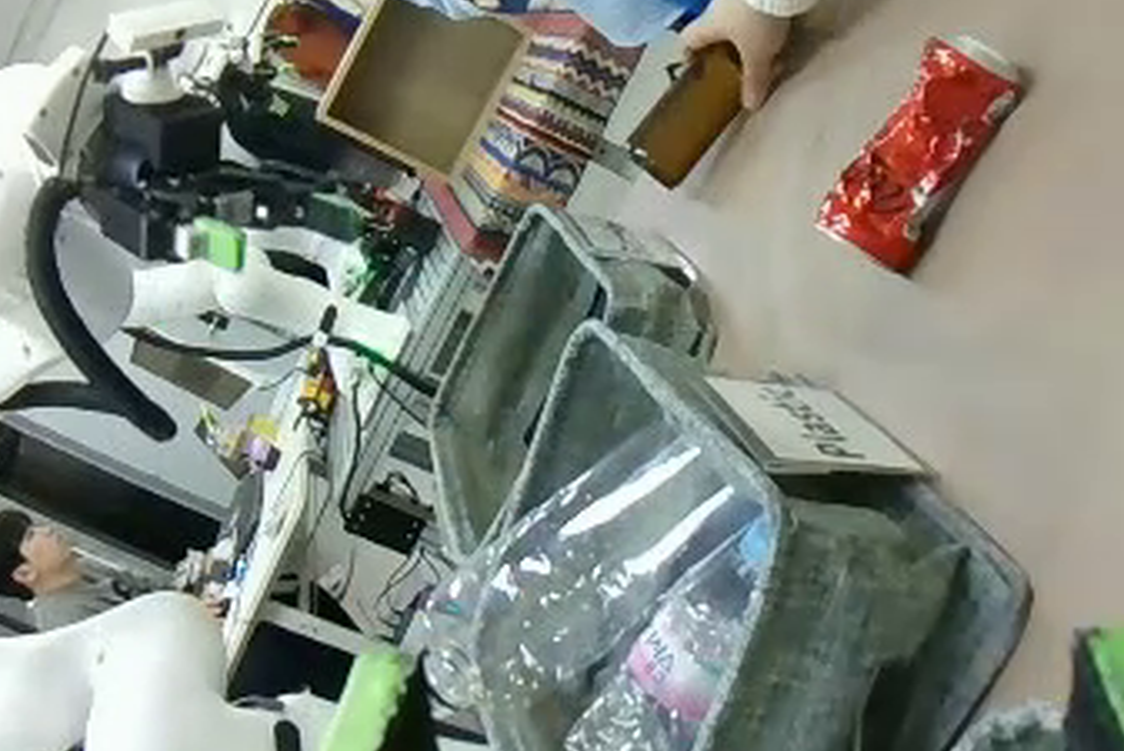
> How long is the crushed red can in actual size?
0.124 m
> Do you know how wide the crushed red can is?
0.048 m
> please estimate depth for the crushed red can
0.605 m
